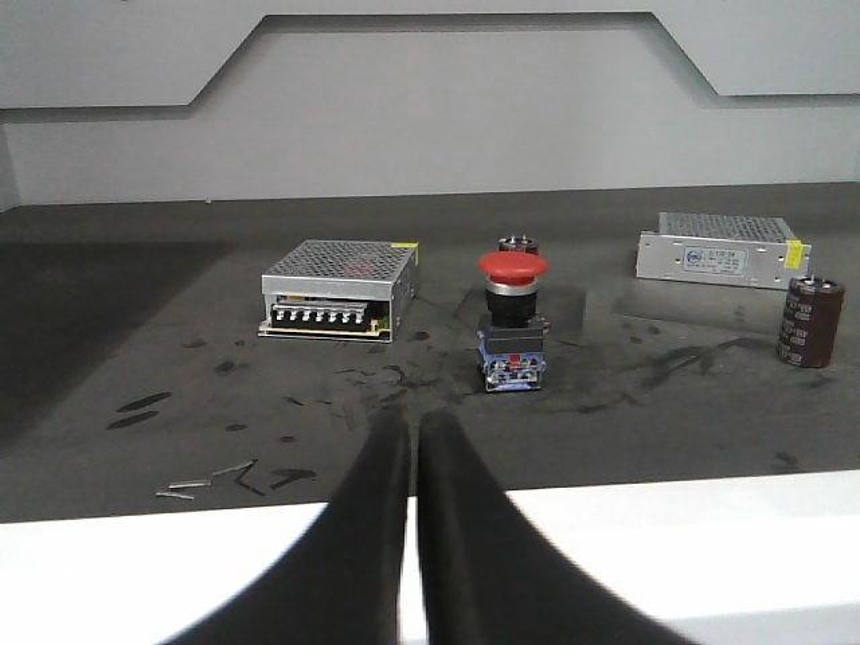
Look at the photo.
If the red switch seen at (513, 324) were moved to exactly where the white ledge seen at (699, 539) is, would it look bigger in the photo?

yes

In a camera frame with z pointing forward, is the z-offset from the white ledge seen at (699, 539) to the red switch seen at (513, 324) positive or negative?

positive

To grab the white ledge seen at (699, 539) from the side while staying clear of the red switch seen at (513, 324), approach from its right or left side, camera's view?

right

A robot computes the horizontal offset from the red switch seen at (513, 324) to the white ledge seen at (699, 539) in image pixels, with x increasing rightward. Is that offset negative or positive?

positive

